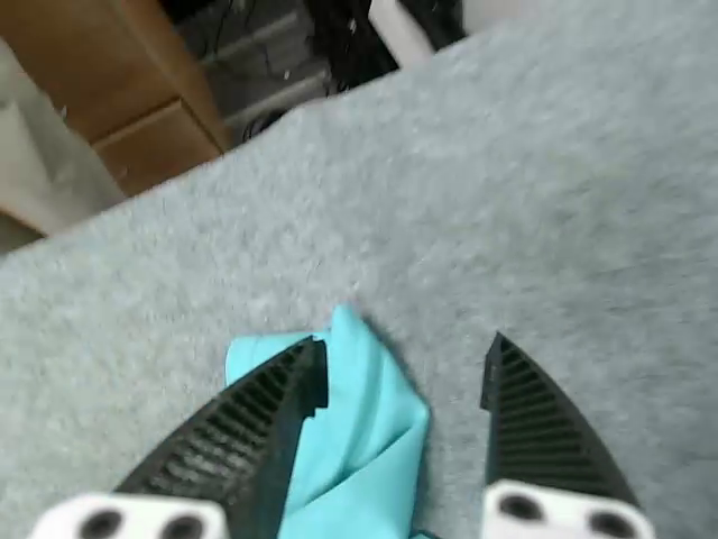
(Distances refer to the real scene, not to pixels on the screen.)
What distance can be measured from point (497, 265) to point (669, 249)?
78 mm

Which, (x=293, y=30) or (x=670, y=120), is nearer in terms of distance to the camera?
(x=670, y=120)

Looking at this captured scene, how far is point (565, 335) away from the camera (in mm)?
244

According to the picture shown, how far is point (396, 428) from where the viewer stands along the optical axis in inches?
9.93

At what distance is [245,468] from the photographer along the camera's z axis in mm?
86

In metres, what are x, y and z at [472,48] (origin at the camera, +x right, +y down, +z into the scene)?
(0.070, -0.125, 0.299)

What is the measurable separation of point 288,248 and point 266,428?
20.7cm

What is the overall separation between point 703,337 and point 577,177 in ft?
0.309

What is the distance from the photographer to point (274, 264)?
0.977 ft

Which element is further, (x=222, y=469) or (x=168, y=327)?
(x=168, y=327)

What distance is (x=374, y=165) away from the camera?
0.975 ft

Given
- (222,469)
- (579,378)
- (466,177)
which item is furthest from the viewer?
(466,177)

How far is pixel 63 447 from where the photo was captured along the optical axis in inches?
12.08

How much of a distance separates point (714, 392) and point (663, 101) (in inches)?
5.70

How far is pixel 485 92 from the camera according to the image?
290 mm

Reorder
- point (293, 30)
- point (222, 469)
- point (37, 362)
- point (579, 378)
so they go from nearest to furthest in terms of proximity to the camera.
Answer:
point (222, 469), point (579, 378), point (37, 362), point (293, 30)

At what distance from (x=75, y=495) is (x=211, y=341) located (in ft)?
0.390

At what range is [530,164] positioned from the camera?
272 millimetres

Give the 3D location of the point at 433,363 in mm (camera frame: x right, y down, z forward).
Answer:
(41, 51, 256)

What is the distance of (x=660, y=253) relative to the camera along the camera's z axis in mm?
243

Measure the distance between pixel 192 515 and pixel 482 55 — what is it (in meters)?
0.289

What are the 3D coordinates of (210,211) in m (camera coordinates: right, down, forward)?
(-0.089, -0.032, 0.321)

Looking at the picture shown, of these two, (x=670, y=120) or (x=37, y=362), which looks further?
(x=37, y=362)
